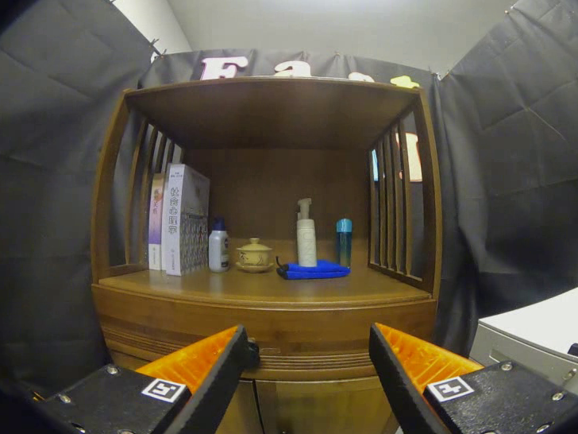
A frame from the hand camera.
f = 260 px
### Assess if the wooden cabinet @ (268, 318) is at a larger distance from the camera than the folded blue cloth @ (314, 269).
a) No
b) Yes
a

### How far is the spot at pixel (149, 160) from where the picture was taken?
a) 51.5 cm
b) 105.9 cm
a

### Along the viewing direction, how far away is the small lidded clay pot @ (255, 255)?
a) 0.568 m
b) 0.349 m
a

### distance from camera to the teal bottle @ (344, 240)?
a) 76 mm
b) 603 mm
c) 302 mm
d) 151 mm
b

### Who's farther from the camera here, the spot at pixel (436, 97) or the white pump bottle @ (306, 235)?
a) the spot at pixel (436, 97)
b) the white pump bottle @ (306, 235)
a

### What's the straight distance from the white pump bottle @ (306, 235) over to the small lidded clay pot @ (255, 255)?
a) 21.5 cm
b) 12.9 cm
b

